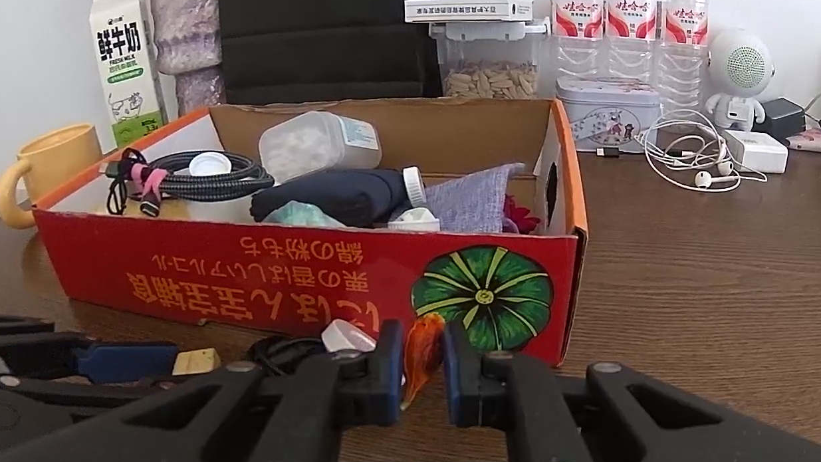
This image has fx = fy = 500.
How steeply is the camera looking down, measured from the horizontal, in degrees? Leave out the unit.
28
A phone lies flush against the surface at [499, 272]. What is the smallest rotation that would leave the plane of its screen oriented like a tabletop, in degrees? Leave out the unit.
88
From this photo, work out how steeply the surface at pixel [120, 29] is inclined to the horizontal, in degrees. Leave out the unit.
86
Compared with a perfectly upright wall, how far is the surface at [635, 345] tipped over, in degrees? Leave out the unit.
90
